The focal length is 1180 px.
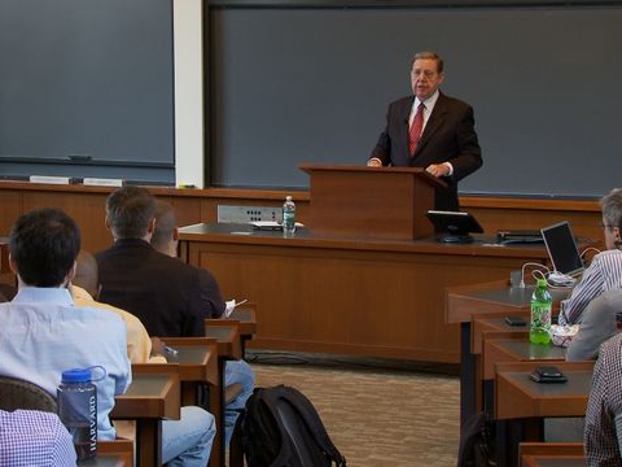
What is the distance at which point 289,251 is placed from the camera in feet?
23.0

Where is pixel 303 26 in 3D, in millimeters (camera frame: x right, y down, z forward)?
(-54, -1557, 8886)

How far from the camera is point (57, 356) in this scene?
2973 millimetres

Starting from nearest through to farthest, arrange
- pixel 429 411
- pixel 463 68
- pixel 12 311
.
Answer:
pixel 12 311
pixel 429 411
pixel 463 68

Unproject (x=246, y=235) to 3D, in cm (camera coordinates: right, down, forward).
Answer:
(-38, 1, 704)

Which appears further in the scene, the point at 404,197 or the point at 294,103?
the point at 294,103

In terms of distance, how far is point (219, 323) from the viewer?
434cm

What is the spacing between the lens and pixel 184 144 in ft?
30.0

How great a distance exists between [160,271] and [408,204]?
2.60 meters

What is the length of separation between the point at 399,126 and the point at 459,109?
38cm

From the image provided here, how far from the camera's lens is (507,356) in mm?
3997

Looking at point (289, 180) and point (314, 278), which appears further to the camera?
point (289, 180)

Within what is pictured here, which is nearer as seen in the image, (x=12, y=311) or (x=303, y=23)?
(x=12, y=311)

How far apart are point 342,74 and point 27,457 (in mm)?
6825

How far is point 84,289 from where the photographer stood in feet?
13.8

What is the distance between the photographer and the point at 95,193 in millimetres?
9215

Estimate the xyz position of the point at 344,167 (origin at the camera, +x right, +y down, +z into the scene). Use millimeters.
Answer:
(188, -373, 6736)

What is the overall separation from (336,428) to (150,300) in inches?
68.0

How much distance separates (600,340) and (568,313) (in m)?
0.65

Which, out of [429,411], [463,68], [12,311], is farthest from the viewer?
[463,68]

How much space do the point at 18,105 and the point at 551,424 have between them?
6.57 meters

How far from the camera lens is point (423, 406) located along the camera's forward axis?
20.7ft

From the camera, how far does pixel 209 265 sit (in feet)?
23.5
